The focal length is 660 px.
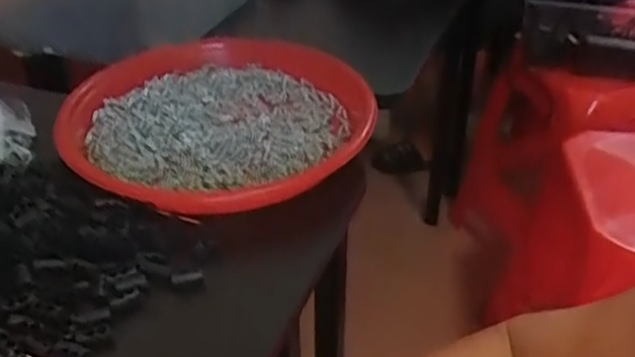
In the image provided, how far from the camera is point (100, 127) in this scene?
1.670ft

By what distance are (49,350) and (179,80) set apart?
27.7 cm

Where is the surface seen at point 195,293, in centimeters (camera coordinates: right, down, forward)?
(-7.4, 7.0, 40.0)

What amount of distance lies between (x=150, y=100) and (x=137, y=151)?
0.066 metres

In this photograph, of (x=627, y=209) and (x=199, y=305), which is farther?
(x=627, y=209)

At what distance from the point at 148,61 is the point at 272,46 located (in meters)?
0.112

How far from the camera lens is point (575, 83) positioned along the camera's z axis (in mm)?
1158

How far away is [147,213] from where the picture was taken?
0.431 meters

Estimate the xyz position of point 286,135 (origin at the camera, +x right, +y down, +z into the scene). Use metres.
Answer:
(-0.024, -0.033, 0.501)

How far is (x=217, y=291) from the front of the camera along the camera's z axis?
41.7 cm

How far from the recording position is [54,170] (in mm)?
450

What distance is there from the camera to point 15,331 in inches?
13.69

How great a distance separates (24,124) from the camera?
49.9cm

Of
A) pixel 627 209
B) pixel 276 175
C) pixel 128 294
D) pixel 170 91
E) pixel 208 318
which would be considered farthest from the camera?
pixel 627 209

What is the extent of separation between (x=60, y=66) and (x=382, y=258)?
990 millimetres

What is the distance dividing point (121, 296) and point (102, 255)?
37 mm

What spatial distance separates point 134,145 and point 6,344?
186mm

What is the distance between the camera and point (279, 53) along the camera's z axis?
1.902ft

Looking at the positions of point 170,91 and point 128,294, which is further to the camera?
point 170,91

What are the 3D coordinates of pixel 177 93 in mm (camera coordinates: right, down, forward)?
(-115, -70, 541)

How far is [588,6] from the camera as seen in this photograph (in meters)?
1.127

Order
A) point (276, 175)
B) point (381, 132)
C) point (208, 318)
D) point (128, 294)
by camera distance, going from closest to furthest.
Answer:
point (128, 294), point (208, 318), point (276, 175), point (381, 132)

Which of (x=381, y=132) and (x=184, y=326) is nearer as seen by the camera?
(x=184, y=326)
